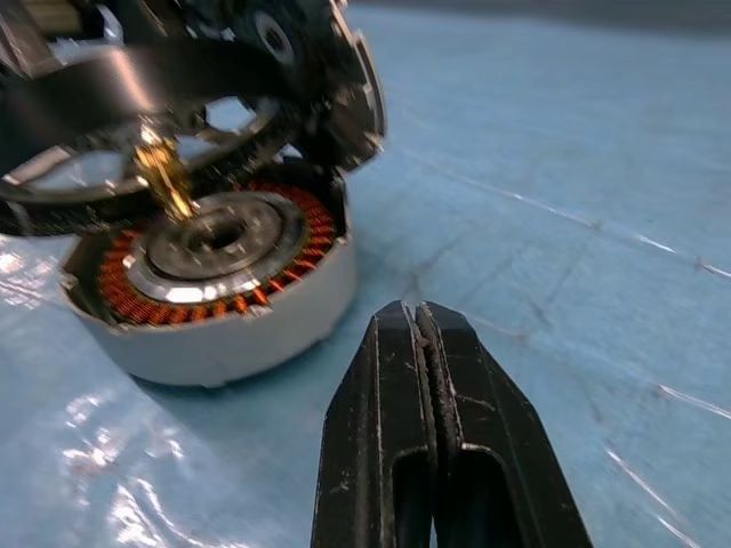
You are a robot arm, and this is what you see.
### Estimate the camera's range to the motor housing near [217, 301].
roughly 13.0 cm

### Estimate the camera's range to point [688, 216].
roughly 18.0 cm

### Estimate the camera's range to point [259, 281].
roughly 13.4 cm

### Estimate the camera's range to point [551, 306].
roughly 15.3 cm

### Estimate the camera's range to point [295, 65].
roughly 12.2 cm

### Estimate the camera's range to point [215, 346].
roughly 12.2 cm

